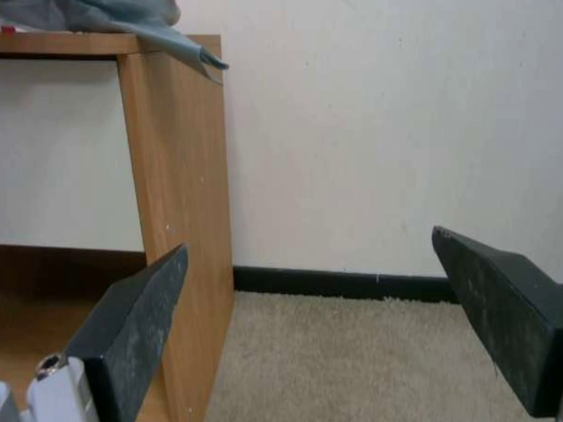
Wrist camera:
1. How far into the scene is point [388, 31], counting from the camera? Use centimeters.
61.2 centimeters.
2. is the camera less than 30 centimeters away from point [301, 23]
No.
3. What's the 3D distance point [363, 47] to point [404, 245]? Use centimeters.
38.4 centimeters.
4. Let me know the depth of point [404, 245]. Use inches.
30.4 inches.
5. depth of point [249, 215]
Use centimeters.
75.4 centimeters.
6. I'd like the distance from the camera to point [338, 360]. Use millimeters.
641 millimeters.
